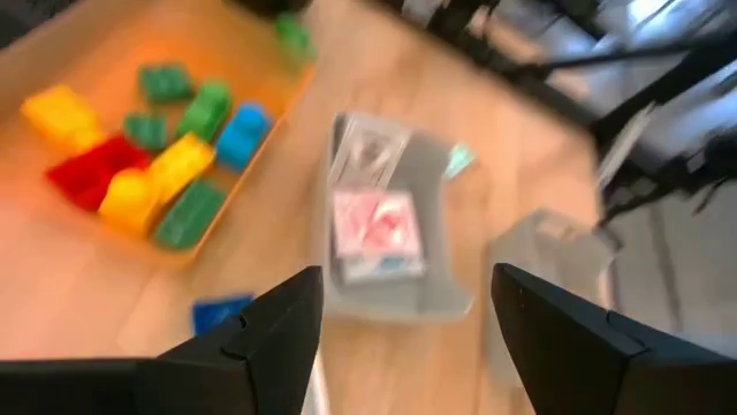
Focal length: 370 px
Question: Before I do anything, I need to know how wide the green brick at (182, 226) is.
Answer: 3.3 centimetres wide.

